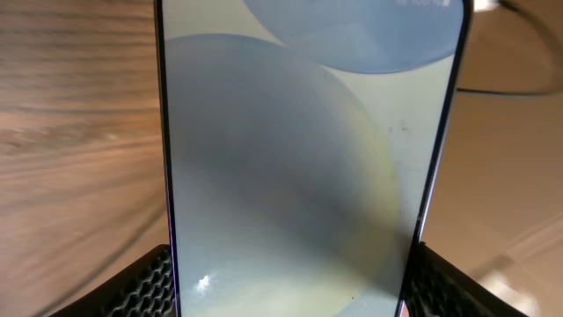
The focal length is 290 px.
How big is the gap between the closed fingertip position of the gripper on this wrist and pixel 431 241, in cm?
92.0

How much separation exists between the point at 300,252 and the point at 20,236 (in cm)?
21.4

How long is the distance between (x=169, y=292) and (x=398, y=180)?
0.08 meters

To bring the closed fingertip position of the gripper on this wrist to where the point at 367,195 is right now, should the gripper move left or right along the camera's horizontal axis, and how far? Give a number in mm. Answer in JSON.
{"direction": "right", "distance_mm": 25}

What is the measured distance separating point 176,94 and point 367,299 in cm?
8.3

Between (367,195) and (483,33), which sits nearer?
(367,195)

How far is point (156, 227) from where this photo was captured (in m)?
0.31

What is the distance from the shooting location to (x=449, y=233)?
2.713 ft

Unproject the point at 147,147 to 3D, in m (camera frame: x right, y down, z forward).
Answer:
(-0.100, -0.009, 0.212)

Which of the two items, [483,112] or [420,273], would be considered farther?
[483,112]

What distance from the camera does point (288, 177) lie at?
0.255 ft

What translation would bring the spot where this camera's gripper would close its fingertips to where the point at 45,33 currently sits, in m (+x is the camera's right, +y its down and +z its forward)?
(-0.101, -0.088, 0.027)

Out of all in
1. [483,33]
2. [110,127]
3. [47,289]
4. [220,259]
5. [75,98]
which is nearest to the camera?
[220,259]

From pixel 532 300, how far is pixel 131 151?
990 millimetres

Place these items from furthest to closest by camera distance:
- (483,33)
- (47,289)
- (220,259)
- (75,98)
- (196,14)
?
(483,33)
(47,289)
(75,98)
(220,259)
(196,14)

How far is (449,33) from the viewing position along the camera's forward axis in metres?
0.07

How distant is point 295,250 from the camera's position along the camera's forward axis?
85 mm

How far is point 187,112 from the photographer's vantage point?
2.83 inches

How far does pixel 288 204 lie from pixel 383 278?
39 mm

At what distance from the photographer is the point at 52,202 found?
0.622 ft

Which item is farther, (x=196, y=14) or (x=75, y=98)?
(x=75, y=98)

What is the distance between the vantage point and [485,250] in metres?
0.78

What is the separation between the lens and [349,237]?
0.274ft

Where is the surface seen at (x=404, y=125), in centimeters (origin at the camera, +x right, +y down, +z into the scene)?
(3.1, -0.9, 7.3)

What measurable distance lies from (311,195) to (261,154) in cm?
1.8

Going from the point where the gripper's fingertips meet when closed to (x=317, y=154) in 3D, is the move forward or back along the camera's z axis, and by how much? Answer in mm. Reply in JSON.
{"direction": "back", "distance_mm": 20}

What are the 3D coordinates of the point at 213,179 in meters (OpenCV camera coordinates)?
(-0.019, 0.005, 0.078)
